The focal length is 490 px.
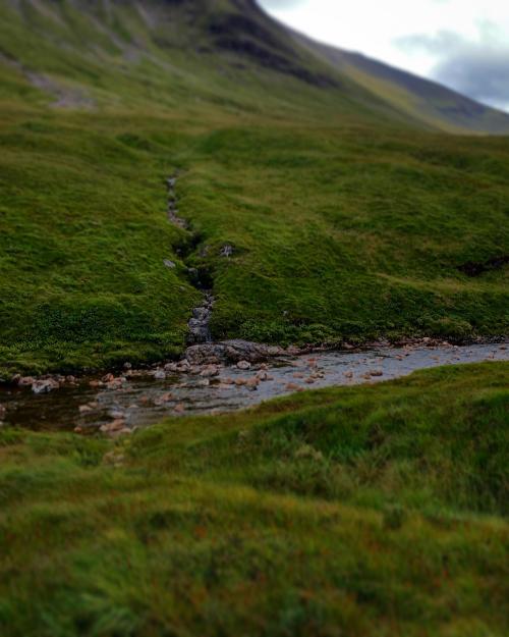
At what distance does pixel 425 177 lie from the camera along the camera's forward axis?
3034 inches

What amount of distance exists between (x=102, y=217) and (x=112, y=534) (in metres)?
49.5

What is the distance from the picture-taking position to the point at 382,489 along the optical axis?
1159 centimetres

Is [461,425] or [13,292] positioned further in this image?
[13,292]

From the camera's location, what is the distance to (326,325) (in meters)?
39.6

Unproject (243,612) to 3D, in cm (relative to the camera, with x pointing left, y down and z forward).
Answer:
(15, 405, 684)

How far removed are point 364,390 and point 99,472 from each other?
1158 cm

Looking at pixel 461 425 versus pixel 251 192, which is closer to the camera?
pixel 461 425

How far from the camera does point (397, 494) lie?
36.7 feet

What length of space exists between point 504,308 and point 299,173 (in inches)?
1736

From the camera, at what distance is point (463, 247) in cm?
5559

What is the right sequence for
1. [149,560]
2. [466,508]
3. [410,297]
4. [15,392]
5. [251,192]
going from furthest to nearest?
[251,192] > [410,297] > [15,392] > [466,508] > [149,560]

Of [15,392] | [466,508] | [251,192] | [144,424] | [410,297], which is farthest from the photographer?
[251,192]

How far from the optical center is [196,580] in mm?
7586

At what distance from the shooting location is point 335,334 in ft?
127

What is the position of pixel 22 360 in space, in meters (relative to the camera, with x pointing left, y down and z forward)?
(13.93, 2.51, 29.77)

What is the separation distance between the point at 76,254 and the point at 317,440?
3618cm

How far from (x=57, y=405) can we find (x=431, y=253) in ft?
142

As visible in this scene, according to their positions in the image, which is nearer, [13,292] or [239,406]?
[239,406]

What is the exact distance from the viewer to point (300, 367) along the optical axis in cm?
3178

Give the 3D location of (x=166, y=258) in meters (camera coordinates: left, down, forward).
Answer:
(8.53, -5.82, 47.94)

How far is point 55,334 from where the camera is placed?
33.2 metres

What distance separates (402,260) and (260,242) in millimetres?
15349
